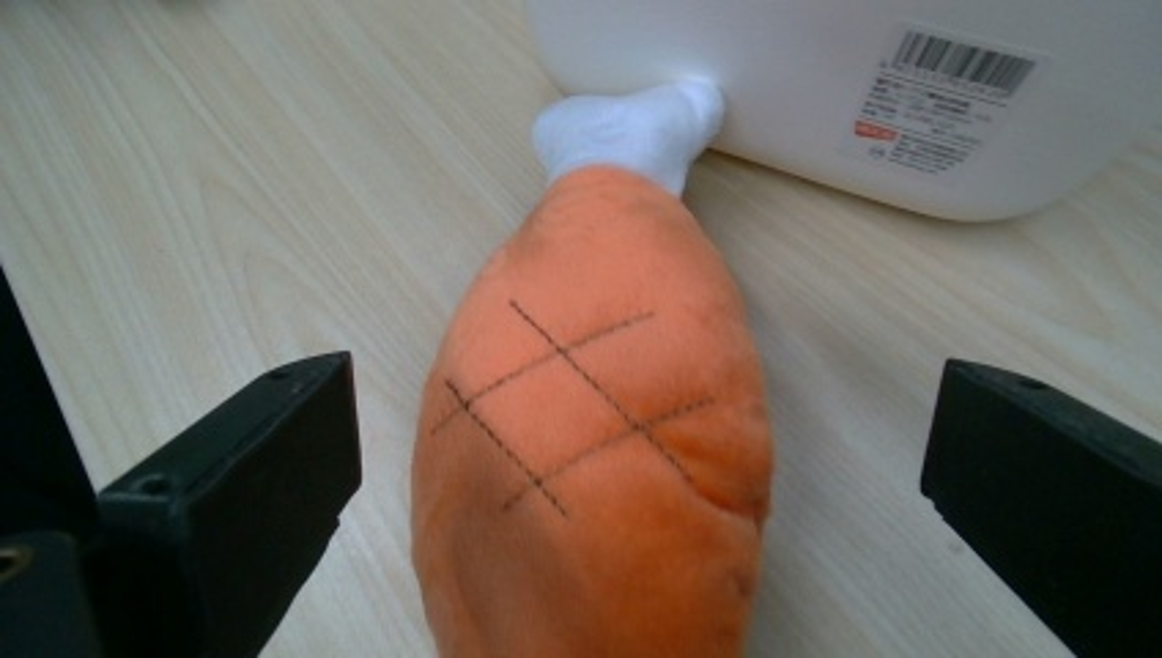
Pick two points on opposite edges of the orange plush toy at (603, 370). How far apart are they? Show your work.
Actual size: about 6.8 cm
Edges: (431, 370), (757, 370)
Size in pixels = 757 - 431 = 326 px
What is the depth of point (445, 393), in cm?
12.2
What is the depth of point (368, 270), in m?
0.19
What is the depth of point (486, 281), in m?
0.14
